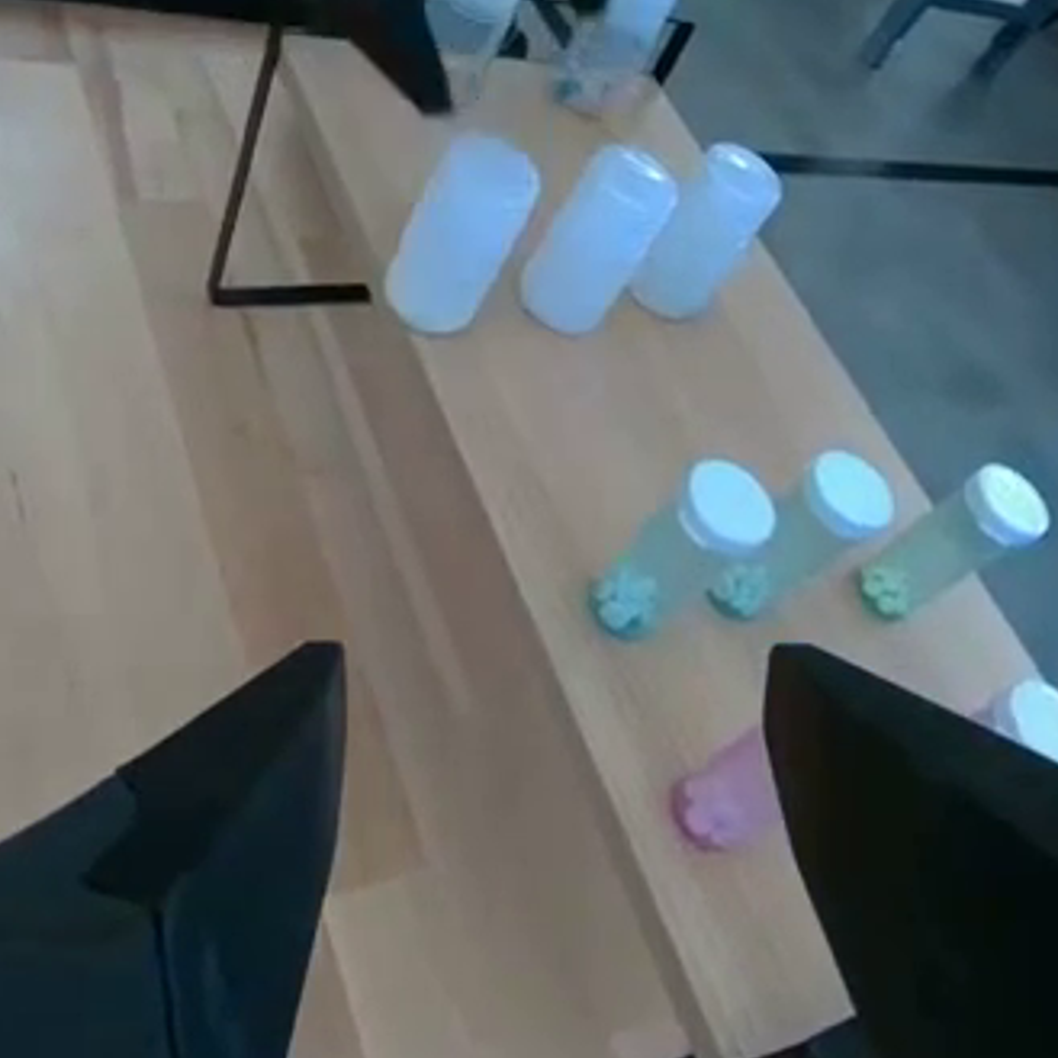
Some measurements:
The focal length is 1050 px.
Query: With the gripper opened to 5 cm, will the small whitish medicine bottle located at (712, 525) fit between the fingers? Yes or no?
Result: yes
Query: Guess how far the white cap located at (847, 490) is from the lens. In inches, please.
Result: 11.7 in
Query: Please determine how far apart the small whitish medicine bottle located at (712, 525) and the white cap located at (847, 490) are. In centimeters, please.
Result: 5.4 cm
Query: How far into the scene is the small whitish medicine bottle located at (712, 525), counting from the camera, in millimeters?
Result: 270 mm
